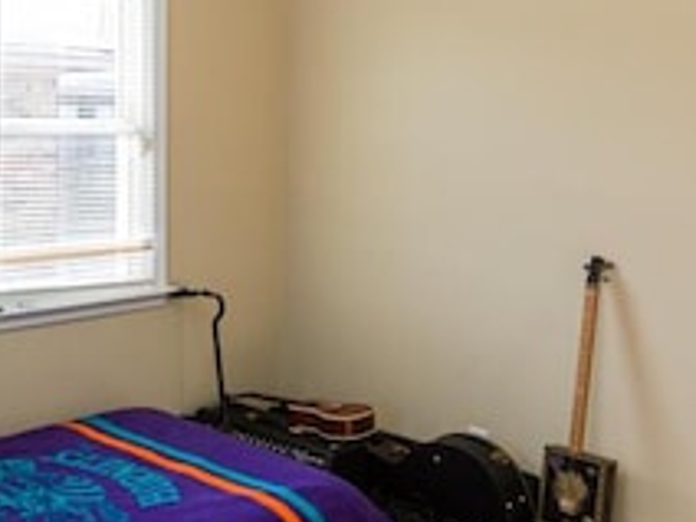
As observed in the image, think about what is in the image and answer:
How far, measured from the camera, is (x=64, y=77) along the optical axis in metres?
3.21

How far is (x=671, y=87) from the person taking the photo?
322 centimetres

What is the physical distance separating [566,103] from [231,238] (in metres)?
1.32

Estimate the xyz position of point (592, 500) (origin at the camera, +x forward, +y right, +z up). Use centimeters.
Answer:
(330, 71, -74)

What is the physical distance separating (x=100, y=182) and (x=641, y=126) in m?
1.77

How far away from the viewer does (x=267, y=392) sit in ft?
13.5

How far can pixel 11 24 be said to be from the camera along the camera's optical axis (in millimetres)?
3020

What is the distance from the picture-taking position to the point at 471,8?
141 inches

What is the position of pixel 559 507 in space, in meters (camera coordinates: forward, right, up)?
(3.36, 0.63, -0.78)

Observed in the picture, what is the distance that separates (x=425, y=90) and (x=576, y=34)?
57 cm

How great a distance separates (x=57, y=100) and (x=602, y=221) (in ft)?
6.00

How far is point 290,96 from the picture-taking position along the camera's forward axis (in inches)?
161

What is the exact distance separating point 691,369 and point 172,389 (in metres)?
1.73

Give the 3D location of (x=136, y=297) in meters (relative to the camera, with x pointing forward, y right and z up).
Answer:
(3.48, -0.79, -0.13)

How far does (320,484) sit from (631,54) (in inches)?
65.1

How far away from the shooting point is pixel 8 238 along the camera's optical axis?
3.08m

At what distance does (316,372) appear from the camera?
161 inches

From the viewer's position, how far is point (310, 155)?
404 cm
